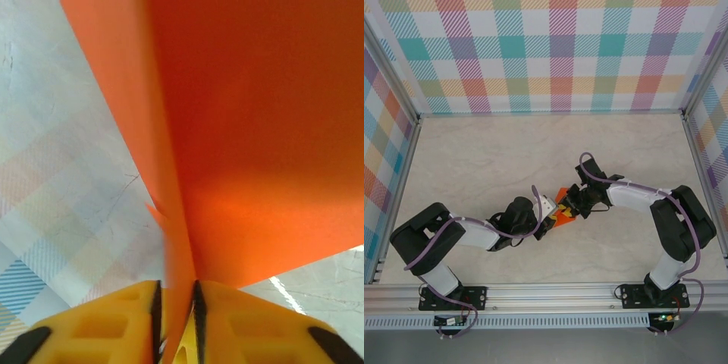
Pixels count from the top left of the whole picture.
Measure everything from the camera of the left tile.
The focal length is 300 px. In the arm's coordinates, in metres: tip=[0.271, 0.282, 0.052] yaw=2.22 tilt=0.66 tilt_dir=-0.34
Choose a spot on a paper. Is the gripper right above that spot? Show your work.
Paper: at (277, 136)
Going straight down, the gripper lands at: (229, 216)
Offset right in the picture ≈ 0.008 m
Offset up in the picture ≈ 0.039 m
Picture right, in the arm's axes = (cos(yaw), sin(yaw)) = (cos(2.22), sin(2.22)) = (-0.605, 0.797)
Picture up, in the arm's axes = (-sin(yaw), cos(yaw)) = (-0.797, -0.605)
Move = offset right * picture right + offset up * picture up = 0.008 * (-0.605, 0.797) + 0.039 * (-0.797, -0.605) = (-0.036, -0.017) m
New position = tip + move = (0.271, 0.282) + (-0.036, -0.017) = (0.235, 0.265) m
Distance to move = sqrt((-0.036)^2 + (-0.017)^2) = 0.040 m
Lined up (within 0.02 m)? 0.040 >= 0.02, so no
